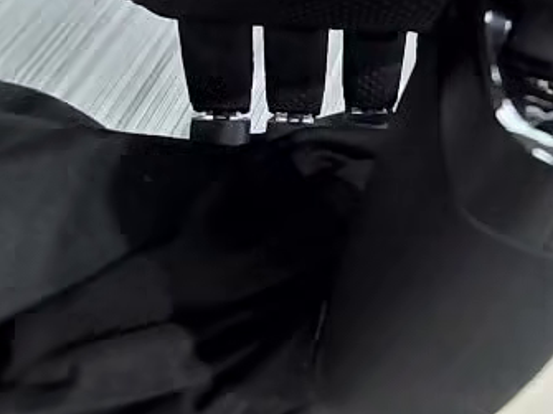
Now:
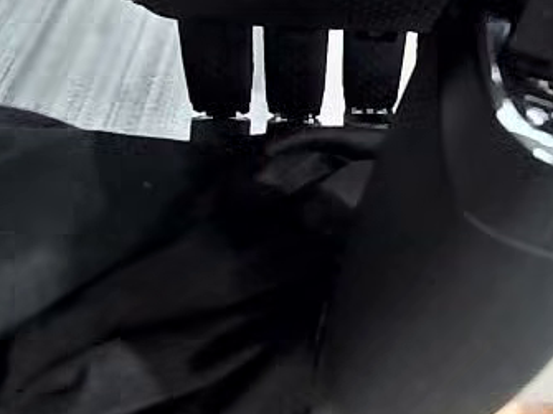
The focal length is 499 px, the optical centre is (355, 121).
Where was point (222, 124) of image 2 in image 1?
on the gripper
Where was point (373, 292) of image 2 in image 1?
on the gripper
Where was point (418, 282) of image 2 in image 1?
on the gripper
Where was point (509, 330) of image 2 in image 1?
on the gripper
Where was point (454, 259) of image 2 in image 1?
on the gripper
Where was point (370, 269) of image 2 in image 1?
on the gripper
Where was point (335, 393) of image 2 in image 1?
on the gripper
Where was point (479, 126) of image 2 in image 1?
on the gripper
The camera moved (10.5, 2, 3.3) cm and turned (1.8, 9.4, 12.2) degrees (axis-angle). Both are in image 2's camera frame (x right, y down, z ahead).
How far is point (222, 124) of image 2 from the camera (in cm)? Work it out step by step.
Same point in image 1: it moves with the camera, so can't triangulate
Depth by eye ≈ 14.2 cm
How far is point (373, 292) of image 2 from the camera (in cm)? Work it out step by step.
Same point in image 1: it moves with the camera, so can't triangulate
Depth by eye ≈ 8.5 cm
